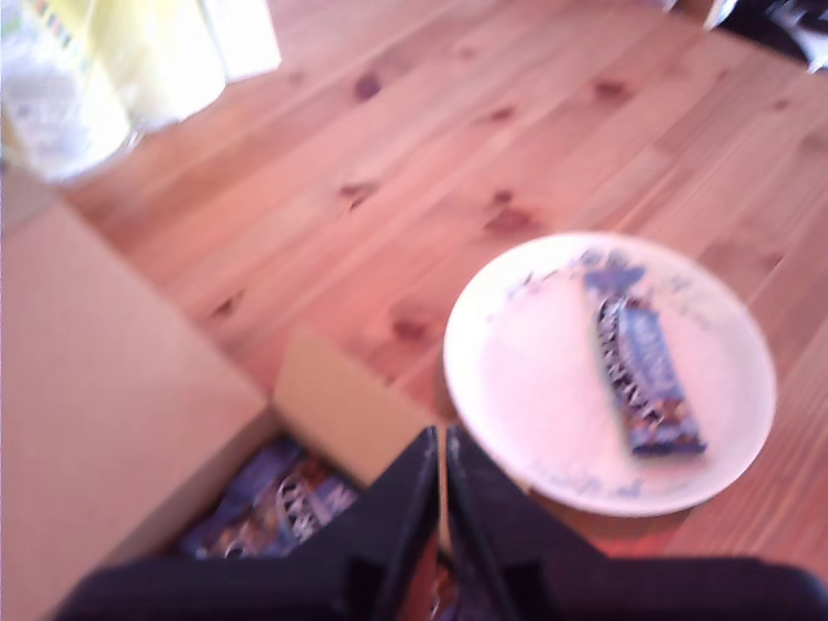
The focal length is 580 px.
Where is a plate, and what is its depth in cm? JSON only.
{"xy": [524, 374], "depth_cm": 38.5}
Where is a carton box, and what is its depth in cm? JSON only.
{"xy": [131, 421], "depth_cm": 27.0}
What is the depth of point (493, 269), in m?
0.400
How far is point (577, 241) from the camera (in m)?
0.411
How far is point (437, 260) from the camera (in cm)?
45.2
